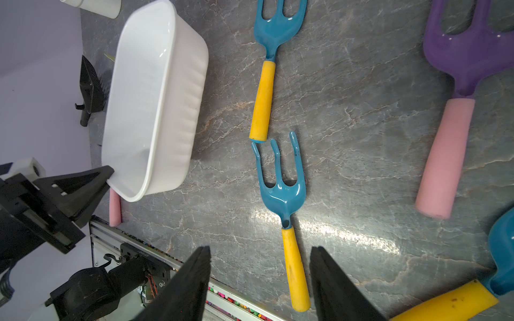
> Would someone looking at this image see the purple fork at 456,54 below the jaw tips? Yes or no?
no
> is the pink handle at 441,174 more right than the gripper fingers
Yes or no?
yes
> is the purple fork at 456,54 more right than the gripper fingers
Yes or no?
yes
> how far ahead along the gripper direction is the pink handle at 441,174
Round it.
0.08 meters
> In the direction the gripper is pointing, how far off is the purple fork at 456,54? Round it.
0.12 meters
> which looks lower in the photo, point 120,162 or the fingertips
the fingertips
